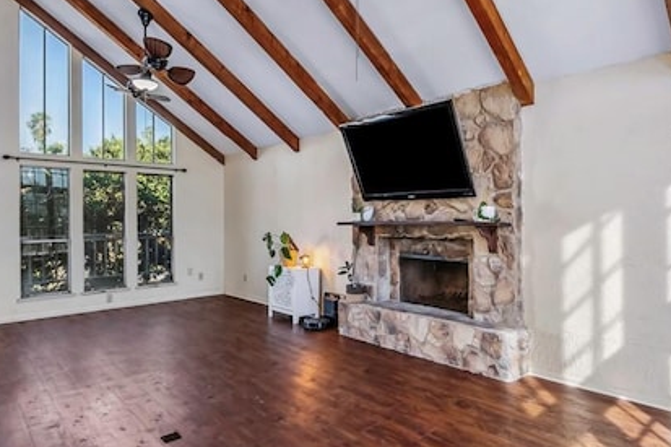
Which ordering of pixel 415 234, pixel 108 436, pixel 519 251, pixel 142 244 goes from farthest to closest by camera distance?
1. pixel 142 244
2. pixel 415 234
3. pixel 519 251
4. pixel 108 436

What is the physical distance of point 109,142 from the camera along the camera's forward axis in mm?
7717

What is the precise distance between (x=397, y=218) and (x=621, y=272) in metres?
2.56

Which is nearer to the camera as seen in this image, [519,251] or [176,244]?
[519,251]

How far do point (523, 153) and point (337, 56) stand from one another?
2.28 meters

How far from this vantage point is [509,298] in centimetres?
426

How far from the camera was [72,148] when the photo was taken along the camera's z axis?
732cm

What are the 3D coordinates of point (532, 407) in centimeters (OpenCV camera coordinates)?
(155, 143, 343)

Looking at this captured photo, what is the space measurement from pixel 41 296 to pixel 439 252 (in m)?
5.99

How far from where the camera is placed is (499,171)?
4342 millimetres

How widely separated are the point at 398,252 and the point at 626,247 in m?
2.60

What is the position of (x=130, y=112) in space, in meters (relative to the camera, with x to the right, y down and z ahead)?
(-3.45, -1.90, 7.90)

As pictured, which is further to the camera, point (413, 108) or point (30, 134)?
point (30, 134)

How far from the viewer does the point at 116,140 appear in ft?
25.6

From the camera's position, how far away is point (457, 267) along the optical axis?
4948 mm

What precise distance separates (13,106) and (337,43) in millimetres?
5083

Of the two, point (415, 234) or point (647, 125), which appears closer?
point (647, 125)

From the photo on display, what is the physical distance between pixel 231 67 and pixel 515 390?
4.97 metres

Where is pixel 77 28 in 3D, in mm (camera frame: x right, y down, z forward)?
(-3687, -2823, 6707)

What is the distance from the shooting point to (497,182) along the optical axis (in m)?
4.36

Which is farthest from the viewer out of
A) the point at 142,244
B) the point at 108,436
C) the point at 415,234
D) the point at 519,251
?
the point at 142,244

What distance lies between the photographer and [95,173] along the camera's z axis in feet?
24.9

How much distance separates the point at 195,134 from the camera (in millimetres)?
8458
